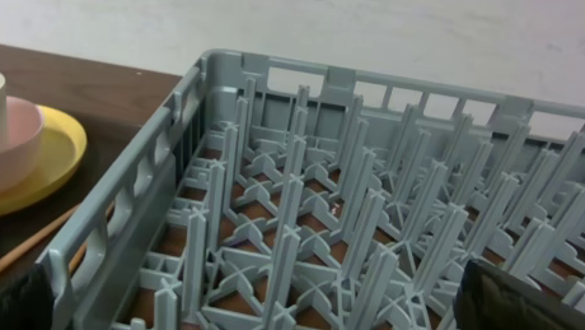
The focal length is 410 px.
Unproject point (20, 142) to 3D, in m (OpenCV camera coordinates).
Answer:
(-0.247, -0.020, 0.348)

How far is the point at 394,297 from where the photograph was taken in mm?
312

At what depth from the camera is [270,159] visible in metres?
0.422

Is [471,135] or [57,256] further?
[471,135]

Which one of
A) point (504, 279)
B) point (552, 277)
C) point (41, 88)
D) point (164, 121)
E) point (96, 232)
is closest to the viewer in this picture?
point (504, 279)

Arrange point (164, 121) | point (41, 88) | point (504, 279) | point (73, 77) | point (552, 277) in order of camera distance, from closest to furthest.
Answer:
point (504, 279), point (164, 121), point (552, 277), point (41, 88), point (73, 77)

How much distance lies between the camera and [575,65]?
0.555 meters

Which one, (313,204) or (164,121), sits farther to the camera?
(313,204)

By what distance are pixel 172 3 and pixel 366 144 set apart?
32.8 cm

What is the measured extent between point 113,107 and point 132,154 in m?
0.279

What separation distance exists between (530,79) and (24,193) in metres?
0.601

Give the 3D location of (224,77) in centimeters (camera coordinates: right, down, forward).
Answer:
(-7.6, -9.7, 44.7)

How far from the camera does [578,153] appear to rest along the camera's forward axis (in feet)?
1.403

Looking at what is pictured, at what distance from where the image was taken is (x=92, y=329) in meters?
0.219

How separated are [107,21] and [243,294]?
476mm

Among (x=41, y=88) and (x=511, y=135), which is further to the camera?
(x=41, y=88)

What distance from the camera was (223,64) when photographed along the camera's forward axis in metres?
0.438

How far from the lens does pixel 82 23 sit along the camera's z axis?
0.573 metres

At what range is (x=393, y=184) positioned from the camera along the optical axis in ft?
1.424

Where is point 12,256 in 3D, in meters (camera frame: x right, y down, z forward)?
(-0.199, 0.065, 0.273)

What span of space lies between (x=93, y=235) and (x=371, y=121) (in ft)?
1.086

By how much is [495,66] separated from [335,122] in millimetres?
254

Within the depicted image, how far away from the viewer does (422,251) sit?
0.356m
